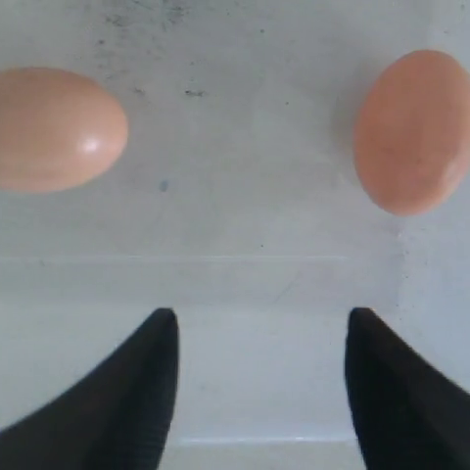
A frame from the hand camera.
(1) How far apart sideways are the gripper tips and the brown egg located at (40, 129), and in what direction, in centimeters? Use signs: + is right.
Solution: -6.6
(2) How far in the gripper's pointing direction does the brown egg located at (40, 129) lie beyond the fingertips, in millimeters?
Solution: 44
